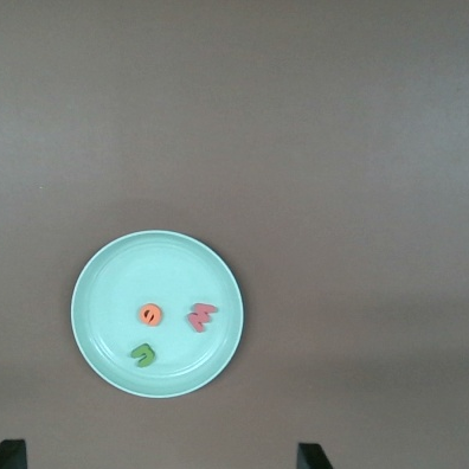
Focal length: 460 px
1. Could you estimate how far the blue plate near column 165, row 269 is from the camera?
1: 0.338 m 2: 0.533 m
2: 0.533 m
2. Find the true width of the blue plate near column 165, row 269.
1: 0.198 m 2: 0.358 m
1: 0.198 m
